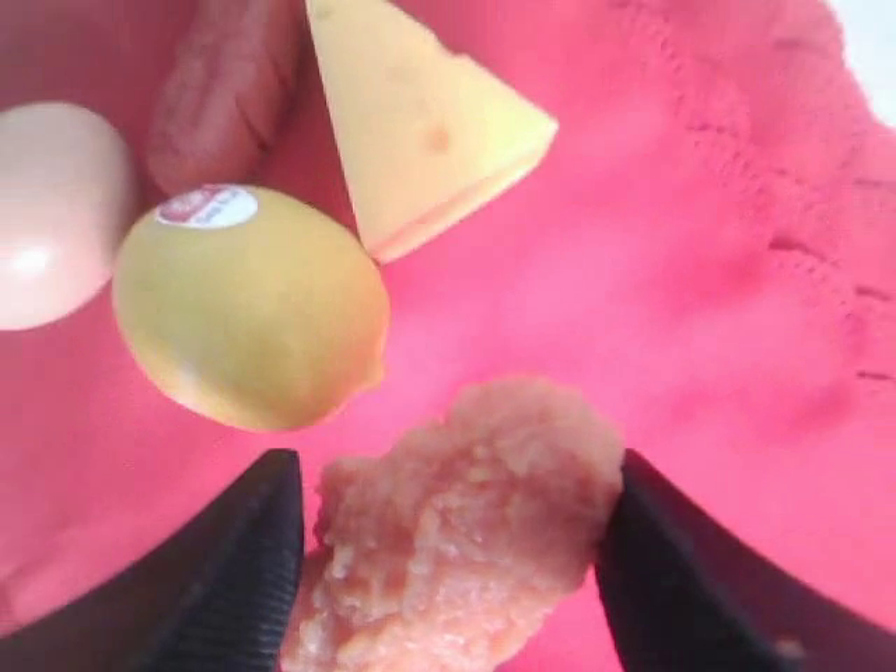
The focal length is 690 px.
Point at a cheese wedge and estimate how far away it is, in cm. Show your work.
Location: (437, 136)
Endpoints: (335, 134), (513, 89)
Apparent span = sqrt((513 - 335)**2 + (134 - 89)**2) = 184 px
True span ~ 4.0 cm
Depth = focal length * true span / apparent span = 690 * 4.0 / 184 = 15.0 cm
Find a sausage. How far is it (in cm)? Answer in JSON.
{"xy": [228, 90], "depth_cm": 16.3}
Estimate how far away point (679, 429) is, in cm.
17.2
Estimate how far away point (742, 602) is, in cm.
7.2
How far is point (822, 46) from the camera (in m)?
0.158
